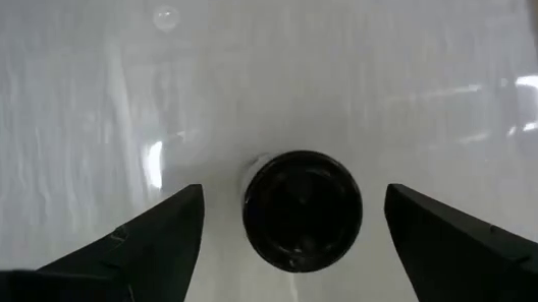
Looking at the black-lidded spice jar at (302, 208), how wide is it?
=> 45 mm.
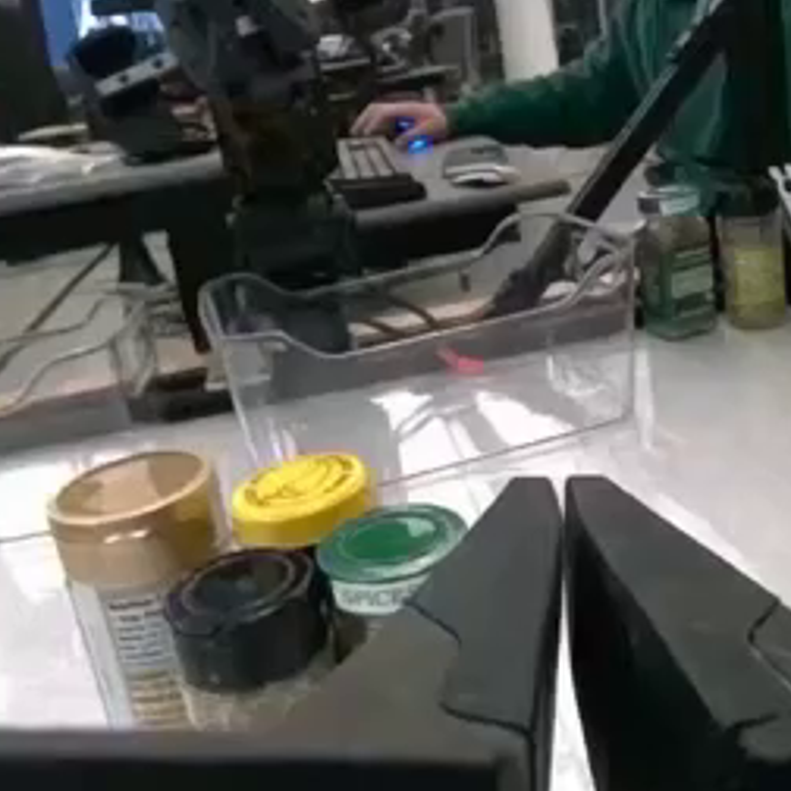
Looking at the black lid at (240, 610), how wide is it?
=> 42 mm.
